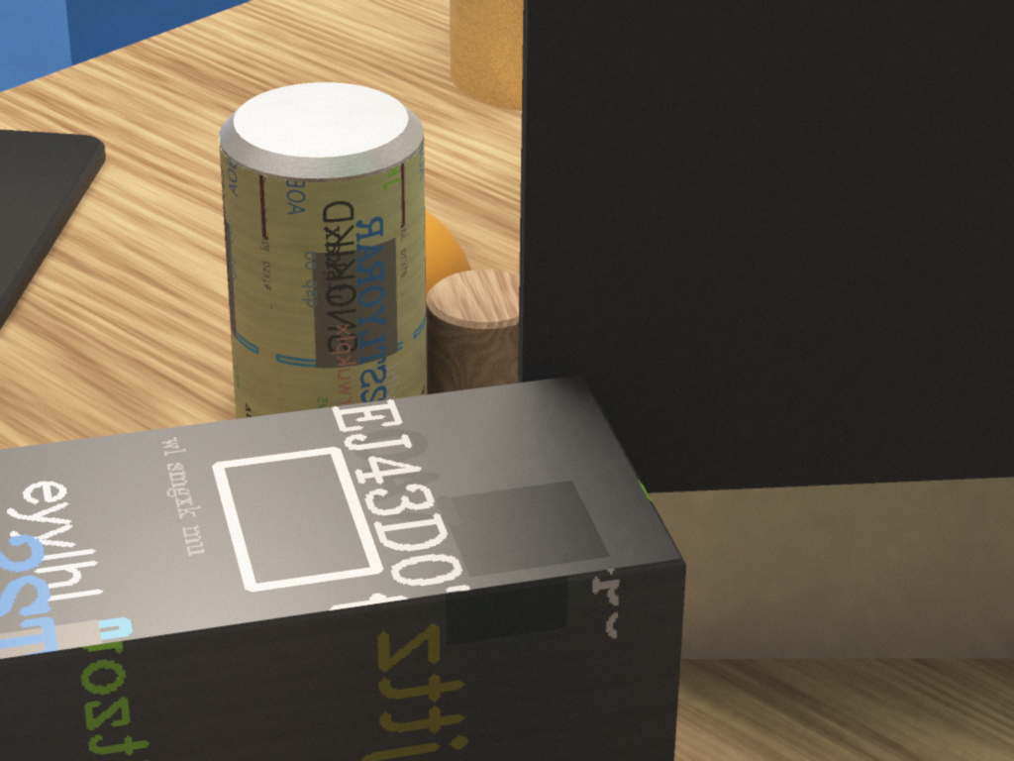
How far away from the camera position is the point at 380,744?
38.9 cm

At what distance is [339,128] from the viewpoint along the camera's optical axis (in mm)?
591

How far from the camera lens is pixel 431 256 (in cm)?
68.8

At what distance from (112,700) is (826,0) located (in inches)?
6.79

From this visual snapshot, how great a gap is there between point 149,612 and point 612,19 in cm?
13.1

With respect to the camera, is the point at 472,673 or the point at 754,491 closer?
the point at 472,673

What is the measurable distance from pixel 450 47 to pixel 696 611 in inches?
15.31

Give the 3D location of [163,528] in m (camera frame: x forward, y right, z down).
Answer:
(0.392, -0.058, 0.025)

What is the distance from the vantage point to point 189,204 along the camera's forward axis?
2.773 ft

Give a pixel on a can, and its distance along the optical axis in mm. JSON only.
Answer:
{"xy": [324, 249], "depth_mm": 586}

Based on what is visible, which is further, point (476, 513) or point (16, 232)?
point (16, 232)

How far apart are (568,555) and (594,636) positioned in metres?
0.015

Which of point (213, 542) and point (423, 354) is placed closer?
point (213, 542)

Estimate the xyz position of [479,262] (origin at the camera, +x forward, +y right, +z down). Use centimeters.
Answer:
(81.0, -1.0, -4.2)

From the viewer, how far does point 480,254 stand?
815 mm

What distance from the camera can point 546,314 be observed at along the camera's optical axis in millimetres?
436

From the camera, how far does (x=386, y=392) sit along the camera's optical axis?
615 mm

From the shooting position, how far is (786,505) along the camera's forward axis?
59.6cm
